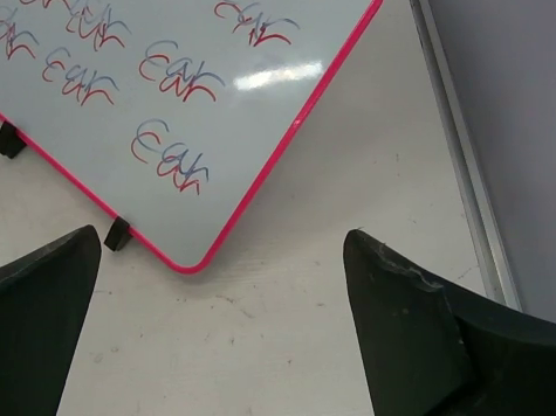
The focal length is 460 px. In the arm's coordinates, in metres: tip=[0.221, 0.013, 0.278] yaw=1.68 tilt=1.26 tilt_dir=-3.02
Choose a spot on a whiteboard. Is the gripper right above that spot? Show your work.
Whiteboard: at (157, 42)
Going straight down, the gripper lands at: (237, 321)
Error right in the picture ≈ -0.062 m
Error up in the picture ≈ 0.197 m
Picture right, in the arm's axes = (cos(yaw), sin(yaw)) = (cos(1.68), sin(1.68)) = (-0.109, 0.994)
Picture up, in the arm's axes = (-sin(yaw), cos(yaw)) = (-0.994, -0.109)
Move = error right · picture right + error up · picture up = -0.062 · (-0.109, 0.994) + 0.197 · (-0.994, -0.109) = (-0.189, -0.083) m
Target = tip + move = (0.221, 0.013) + (-0.189, -0.083) = (0.032, -0.070) m
Distance to move = √((-0.189)² + (-0.083)²) = 0.206 m
Lined up (within 0.02 m)? 0.206 ≥ 0.02, so no
